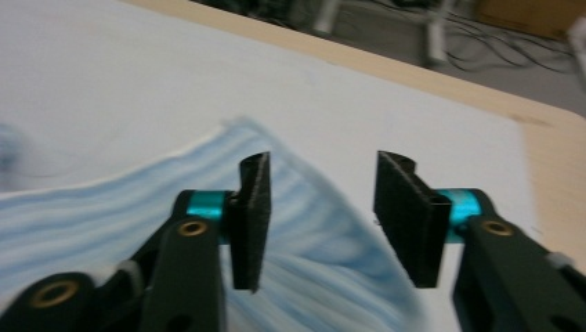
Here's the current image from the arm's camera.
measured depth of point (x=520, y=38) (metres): 1.743
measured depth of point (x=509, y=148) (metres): 0.271
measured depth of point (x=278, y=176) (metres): 0.226
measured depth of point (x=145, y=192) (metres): 0.206
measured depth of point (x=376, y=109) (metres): 0.282
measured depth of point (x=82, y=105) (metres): 0.249
